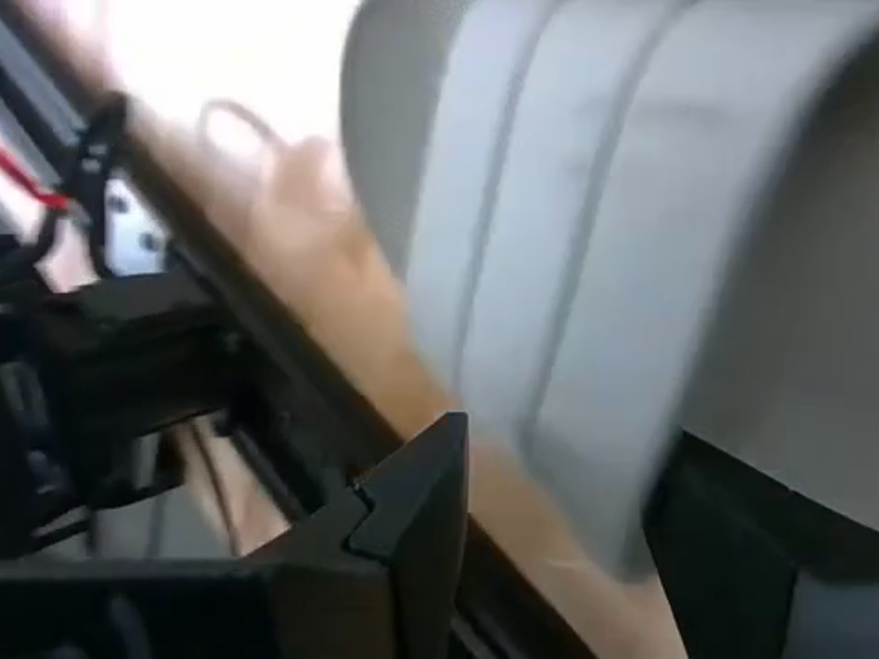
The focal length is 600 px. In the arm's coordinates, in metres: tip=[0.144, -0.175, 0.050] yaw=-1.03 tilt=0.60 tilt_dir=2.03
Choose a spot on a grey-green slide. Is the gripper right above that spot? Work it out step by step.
Grey-green slide: at (676, 238)
Where the gripper would land: (552, 438)
Gap right in the image ≈ 0.023 m
Gap up in the image ≈ 0.040 m
Image right, in the arm's axes = (cos(yaw), sin(yaw)) = (cos(-1.03), sin(-1.03)) = (0.515, -0.857)
Image up, in the arm's axes = (-sin(yaw), cos(yaw)) = (0.857, 0.515)
Move = gap right × image right + gap up × image up = 0.023 × (0.515, -0.857) + 0.040 × (0.857, 0.515) = (0.046, 0.001) m
New position = tip + move = (0.144, -0.175) + (0.046, 0.001) = (0.190, -0.174) m
Length of the move = √(0.046² + 0.001²) = 0.046 m
Lined up (within 0.02 m)? 0.046 ≥ 0.02, so no
